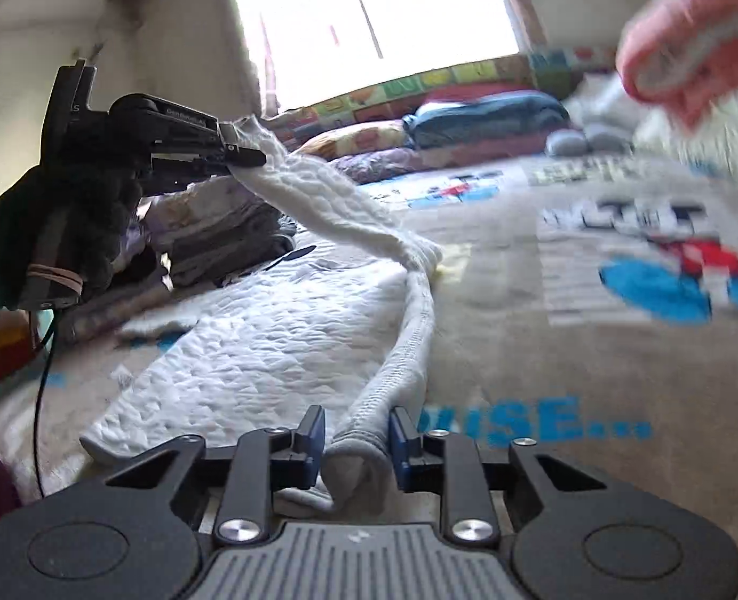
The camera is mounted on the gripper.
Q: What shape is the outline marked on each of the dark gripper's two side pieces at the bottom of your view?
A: Oval
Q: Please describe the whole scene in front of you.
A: A white textured garment lies on a greyish-brown bed cover printed with cartoon-like pictures and blue lettering, with one gripper holding it in front and another lifting part of it at the left. Folded fabrics and bedding are piled along the back and left side of the bed. A bright window is at the top, and something pink shows at the upper right.
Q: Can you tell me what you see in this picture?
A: Two black grippers are holding a white, quilted-looking garment over a bed with a printed cover.
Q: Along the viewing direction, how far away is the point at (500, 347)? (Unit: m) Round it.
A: ~0.26 meters
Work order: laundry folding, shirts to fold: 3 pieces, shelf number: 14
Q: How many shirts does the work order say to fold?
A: 3 pieces
